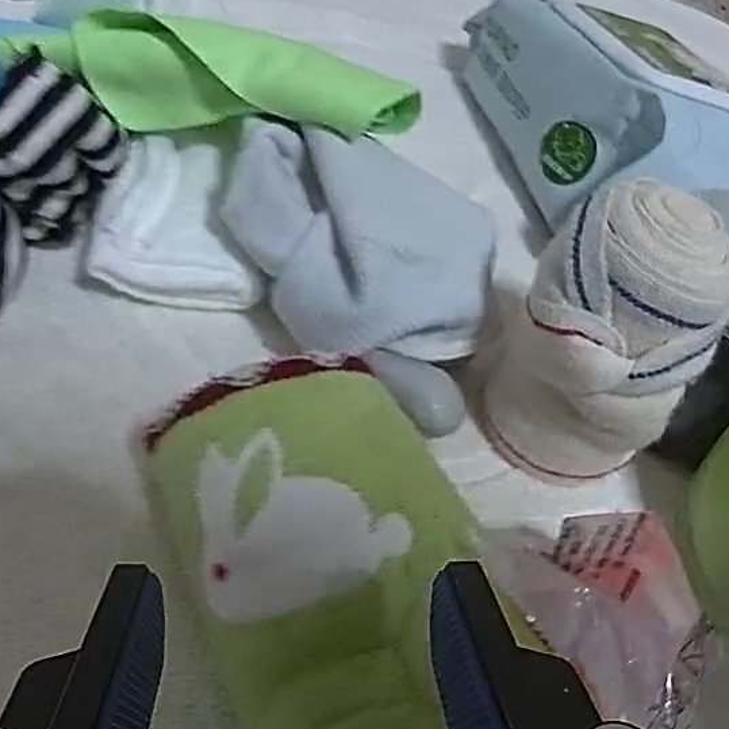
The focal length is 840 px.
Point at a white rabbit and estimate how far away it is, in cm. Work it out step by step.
Pixel: (315, 561)
Edge pixels: (264, 429), (319, 600)
Size in pixels = √((319 − 264)² + (600 − 429)²) = 180 px
Real size ≈ 3.5 cm
Depth = focal length × real size ÷ size in pixels = 840 × 3.5 ÷ 180 = 16.3 cm
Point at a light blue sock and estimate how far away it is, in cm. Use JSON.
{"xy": [376, 250], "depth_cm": 19.4}
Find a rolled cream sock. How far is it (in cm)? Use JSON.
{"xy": [620, 318], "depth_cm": 17.0}
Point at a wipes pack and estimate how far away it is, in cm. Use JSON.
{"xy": [620, 115], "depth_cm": 25.4}
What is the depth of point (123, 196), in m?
0.221
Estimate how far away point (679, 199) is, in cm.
16.8
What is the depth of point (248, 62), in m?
0.210
